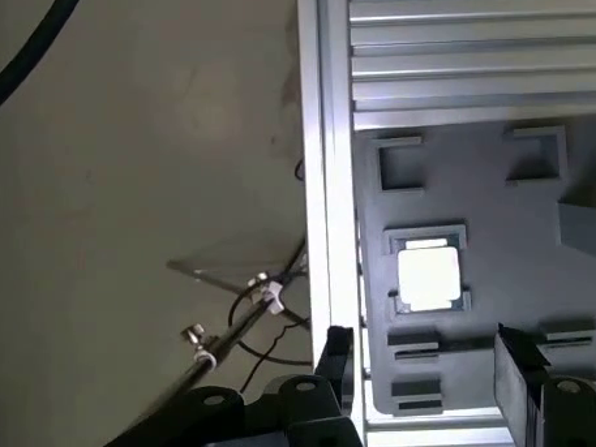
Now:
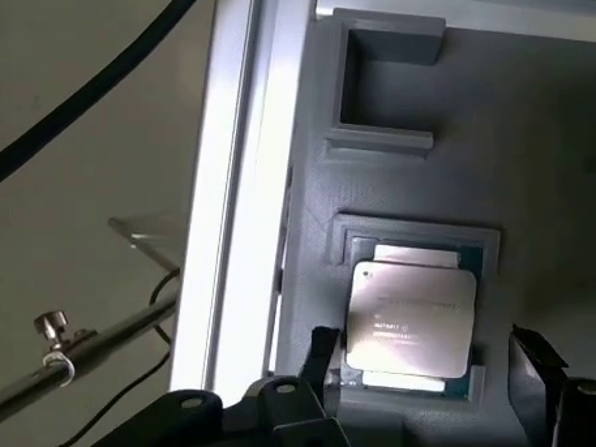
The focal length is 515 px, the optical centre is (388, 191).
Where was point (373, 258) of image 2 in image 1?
[405, 248]
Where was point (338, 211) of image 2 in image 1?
[384, 228]
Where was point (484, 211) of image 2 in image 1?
[456, 215]
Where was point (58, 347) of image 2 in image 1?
[200, 348]
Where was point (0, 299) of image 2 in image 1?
[89, 344]
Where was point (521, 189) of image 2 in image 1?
[473, 201]
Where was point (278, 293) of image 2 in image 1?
[360, 275]
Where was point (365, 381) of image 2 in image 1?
[412, 309]
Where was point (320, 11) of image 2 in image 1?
[356, 127]
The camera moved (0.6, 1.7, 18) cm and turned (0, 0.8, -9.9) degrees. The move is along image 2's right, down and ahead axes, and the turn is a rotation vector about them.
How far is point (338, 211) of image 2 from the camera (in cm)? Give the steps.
Match in image 1: (384, 228)
Lens distortion: small
Without the rotation = (384, 228) rotated by (0, -0.8, 9.9) degrees = (371, 226)
Disparity in x = 371 − 338 = 33 px
Pixels from centre = 371 − 388 = -17 px
Depth = (focal length × move right − pixels from centre × move ahead) / disparity = (515 × 0.6 − (-17) × 18) / 33 = (309 − (-306)) / 33 = 615 / 33 = 18.6 cm
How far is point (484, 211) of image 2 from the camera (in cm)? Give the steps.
Match in image 1: (456, 215)
Lens distortion: small
Without the rotation = (456, 215) rotated by (0, -0.8, 9.9) degrees = (444, 226)
Disparity in x = 444 − 484 = -40 px
Pixels from centre = 444 − 388 = 56 px
Depth = (focal length × move right − pixels from centre × move ahead) / disparity = (515 × 0.6 − 56 × 18) / (-40) = (309 − 1008) / (-40) = -699 / (-40) = 17.5 cm
